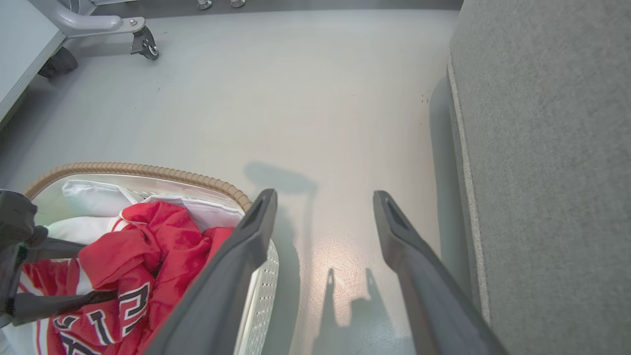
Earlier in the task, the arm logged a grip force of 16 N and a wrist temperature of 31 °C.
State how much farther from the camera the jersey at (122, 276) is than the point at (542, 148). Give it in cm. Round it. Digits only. 6
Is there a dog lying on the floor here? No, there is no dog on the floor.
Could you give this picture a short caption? A gripper hovers over a pale floor beside a basket of clothing and a grey fabric-covered block.
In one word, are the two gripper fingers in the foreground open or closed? Open
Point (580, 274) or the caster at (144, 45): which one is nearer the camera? point (580, 274)
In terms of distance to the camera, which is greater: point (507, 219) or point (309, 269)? point (309, 269)
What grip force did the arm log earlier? The arm logged a grip force of 16 N.
